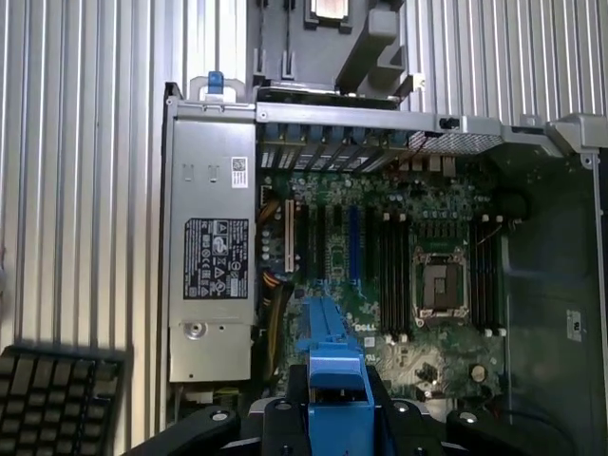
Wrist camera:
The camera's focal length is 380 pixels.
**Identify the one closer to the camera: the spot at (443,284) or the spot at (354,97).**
The spot at (354,97).

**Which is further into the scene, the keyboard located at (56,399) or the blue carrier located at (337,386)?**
The keyboard.

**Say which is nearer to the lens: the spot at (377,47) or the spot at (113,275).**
The spot at (377,47).

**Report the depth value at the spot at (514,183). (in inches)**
18.5 in.

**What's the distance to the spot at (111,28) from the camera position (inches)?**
18.2 in.

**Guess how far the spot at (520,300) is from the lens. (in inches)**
18.5 in.

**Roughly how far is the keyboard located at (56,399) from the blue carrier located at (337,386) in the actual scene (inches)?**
16.4 in.

